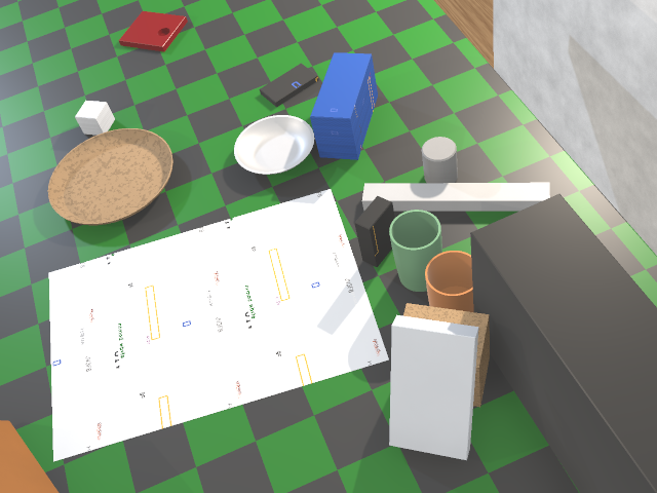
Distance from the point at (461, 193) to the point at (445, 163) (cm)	3.2 cm
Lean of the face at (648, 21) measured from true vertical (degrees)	0 deg
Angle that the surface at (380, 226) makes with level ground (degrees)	89 deg
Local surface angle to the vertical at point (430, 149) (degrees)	90 deg
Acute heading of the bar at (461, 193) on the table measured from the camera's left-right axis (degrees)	8 deg
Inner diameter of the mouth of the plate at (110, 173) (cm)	13.6 cm
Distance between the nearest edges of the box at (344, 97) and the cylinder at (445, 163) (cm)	7.3 cm
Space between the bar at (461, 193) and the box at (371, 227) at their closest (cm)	2.9 cm
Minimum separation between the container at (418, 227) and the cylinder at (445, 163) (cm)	8.2 cm
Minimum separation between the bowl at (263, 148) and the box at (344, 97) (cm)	0.5 cm
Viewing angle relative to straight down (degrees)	39 deg
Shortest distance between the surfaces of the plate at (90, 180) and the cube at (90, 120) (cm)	1.2 cm
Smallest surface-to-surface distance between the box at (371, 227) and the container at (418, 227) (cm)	1.7 cm
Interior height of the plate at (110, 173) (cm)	1.2 cm
